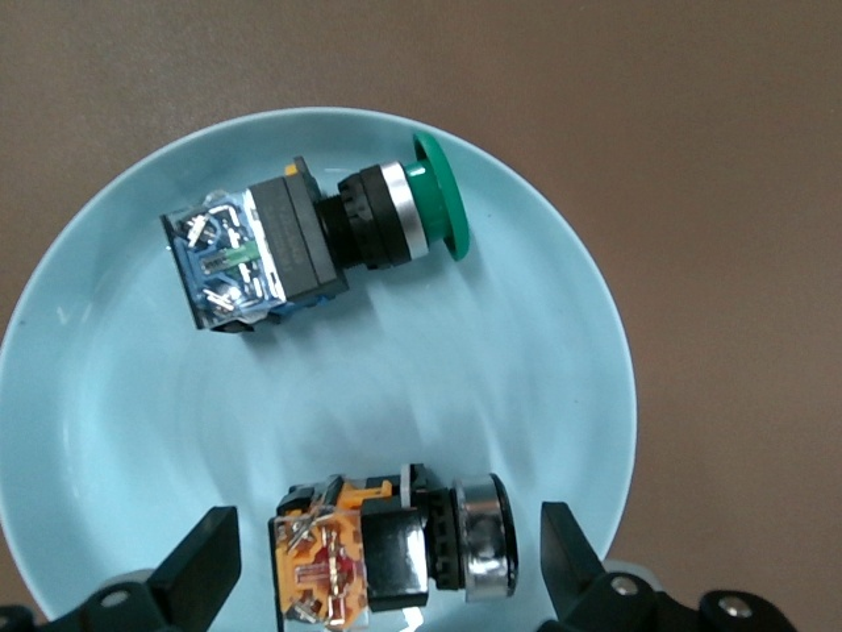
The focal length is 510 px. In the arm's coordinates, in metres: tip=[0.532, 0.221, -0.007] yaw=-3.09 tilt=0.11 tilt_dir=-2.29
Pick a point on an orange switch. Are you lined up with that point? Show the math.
Orange switch: at (382, 552)
Going straight down, the gripper lands at: (393, 514)
Gap right in the picture ~ -0.003 m
Gap up in the picture ~ 0.000 m
Picture right, in the arm's axes = (cos(yaw), sin(yaw)) = (cos(-3.09), sin(-3.09)) = (-0.999, -0.052)
Picture up, in the arm's axes = (-sin(yaw), cos(yaw)) = (0.052, -0.999)
Move = gap right * picture right + gap up * picture up = -0.003 * (-0.999, -0.052) + 0.000 * (0.052, -0.999) = (0.003, 0.000) m
Target = tip + move = (0.532, 0.221) + (0.003, 0.000) = (0.535, 0.221) m
Distance to move = sqrt(0.003**2 + 0.000**2) = 0.003 m
Lined up (within 0.02 m)? 0.003 < 0.02, so yes
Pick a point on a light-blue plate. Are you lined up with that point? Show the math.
Light-blue plate: at (119, 435)
Going straight down, the gripper lands at: (393, 514)
Gap right in the picture ~ -0.085 m
Gap up in the picture ~ 0.029 m
Picture right, in the arm's axes = (cos(yaw), sin(yaw)) = (cos(-3.09), sin(-3.09)) = (-0.999, -0.052)
Picture up, in the arm's axes = (-sin(yaw), cos(yaw)) = (0.052, -0.999)
Move = gap right * picture right + gap up * picture up = -0.085 * (-0.999, -0.052) + 0.029 * (0.052, -0.999) = (0.086, -0.025) m
Target = tip + move = (0.532, 0.221) + (0.086, -0.025) = (0.618, 0.196) m
Distance to move = sqrt(0.086**2 + (-0.025)**2) = 0.090 m
Lined up (within 0.02 m)? 0.090 >= 0.02, so no
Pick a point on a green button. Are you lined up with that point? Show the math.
Green button: at (303, 244)
Going straight down, the gripper lands at: (393, 514)
Gap right in the picture ~ -0.022 m
Gap up in the picture ~ 0.084 m
Picture right, in the arm's axes = (cos(yaw), sin(yaw)) = (cos(-3.09), sin(-3.09)) = (-0.999, -0.052)
Picture up, in the arm's axes = (-sin(yaw), cos(yaw)) = (0.052, -0.999)
Move = gap right * picture right + gap up * picture up = -0.022 * (-0.999, -0.052) + 0.084 * (0.052, -0.999) = (0.026, -0.083) m
Target = tip + move = (0.532, 0.221) + (0.026, -0.083) = (0.558, 0.138) m
Distance to move = sqrt(0.026**2 + (-0.083)**2) = 0.087 m
Lined up (within 0.02 m)? 0.087 >= 0.02, so no
